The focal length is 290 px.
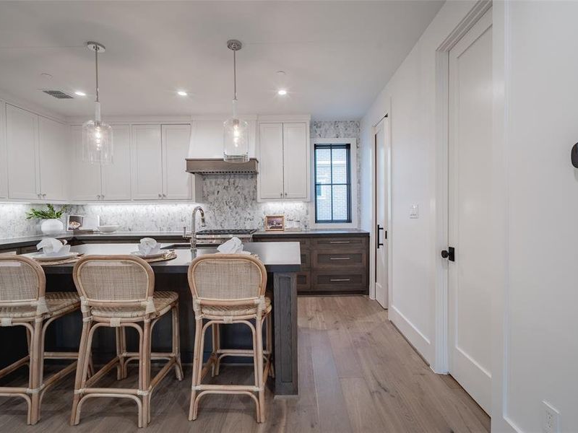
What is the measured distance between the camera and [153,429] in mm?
1676

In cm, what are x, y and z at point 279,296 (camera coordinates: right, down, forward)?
(-6, 52, 191)

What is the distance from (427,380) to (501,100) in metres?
1.86

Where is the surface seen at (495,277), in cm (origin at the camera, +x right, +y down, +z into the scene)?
(114, 34, 158)

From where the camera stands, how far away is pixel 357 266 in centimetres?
410

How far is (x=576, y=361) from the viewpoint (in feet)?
3.42

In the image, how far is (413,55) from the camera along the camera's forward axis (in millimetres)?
2535

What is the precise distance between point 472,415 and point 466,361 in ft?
1.03

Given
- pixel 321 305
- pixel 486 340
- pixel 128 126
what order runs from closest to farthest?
1. pixel 486 340
2. pixel 321 305
3. pixel 128 126

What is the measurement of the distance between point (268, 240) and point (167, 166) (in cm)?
191

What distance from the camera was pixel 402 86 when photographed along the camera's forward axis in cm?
283

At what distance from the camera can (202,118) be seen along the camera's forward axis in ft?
14.4

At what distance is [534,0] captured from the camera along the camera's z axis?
3.92 feet

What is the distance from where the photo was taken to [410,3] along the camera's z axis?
6.57ft

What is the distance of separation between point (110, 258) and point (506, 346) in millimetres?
2111

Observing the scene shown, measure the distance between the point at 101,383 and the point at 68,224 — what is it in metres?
3.29

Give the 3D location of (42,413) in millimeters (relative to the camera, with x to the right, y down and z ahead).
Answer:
(-1498, 1202, 1835)

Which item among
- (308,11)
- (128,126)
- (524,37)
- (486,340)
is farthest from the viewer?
(128,126)

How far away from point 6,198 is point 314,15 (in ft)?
13.4

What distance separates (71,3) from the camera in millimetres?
2056

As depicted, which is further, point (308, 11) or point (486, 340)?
point (308, 11)

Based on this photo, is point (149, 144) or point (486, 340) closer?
point (486, 340)

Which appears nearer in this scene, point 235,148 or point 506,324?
point 506,324
